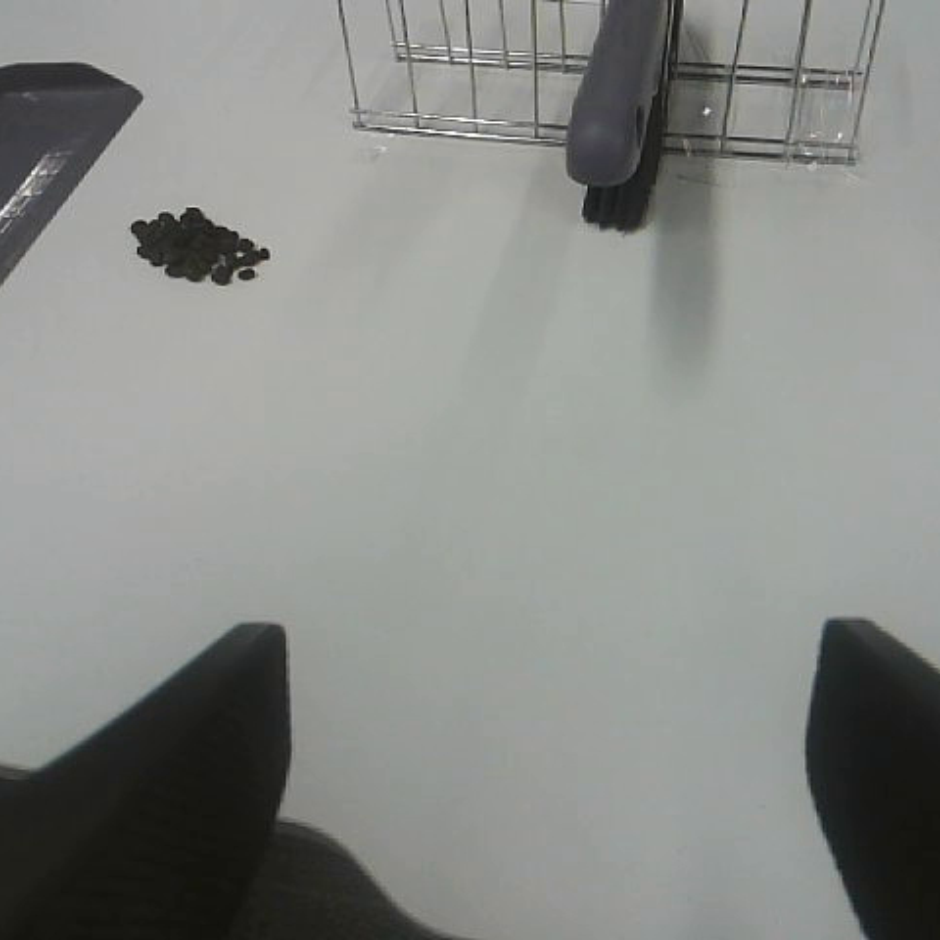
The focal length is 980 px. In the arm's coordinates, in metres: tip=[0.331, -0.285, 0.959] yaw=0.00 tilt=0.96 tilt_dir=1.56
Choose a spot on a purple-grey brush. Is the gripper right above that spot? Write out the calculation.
Purple-grey brush: pixel (623, 108)
Spot straight below the gripper: below the image
Error right in the image ≈ 0.035 m
Error up in the image ≈ 0.261 m
Image right, in the arm's axes = (cos(yaw), sin(yaw)) = (cos(0.00), sin(0.00)) = (1.000, 0.000)
Image up, in the arm's axes = (-sin(yaw), cos(yaw)) = (0.000, 1.000)
Move = error right · image right + error up · image up = 0.035 · (1.000, 0.000) + 0.261 · (0.000, 1.000) = (0.035, 0.261) m
Target = tip + move = (0.331, -0.285) + (0.035, 0.261) = (0.366, -0.024) m
Distance to move = √(0.035² + 0.261²) = 0.263 m
Lined up (within 0.02 m)? 0.263 ≥ 0.02, so no
